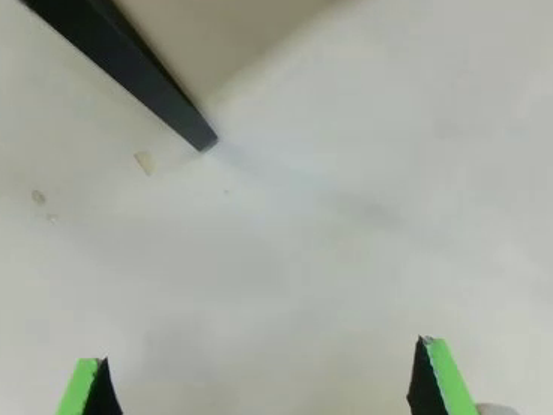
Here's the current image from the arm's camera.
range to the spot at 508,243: 24 cm
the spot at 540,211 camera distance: 24 cm
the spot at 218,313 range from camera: 25 cm
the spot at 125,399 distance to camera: 24 cm
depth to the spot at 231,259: 25 cm
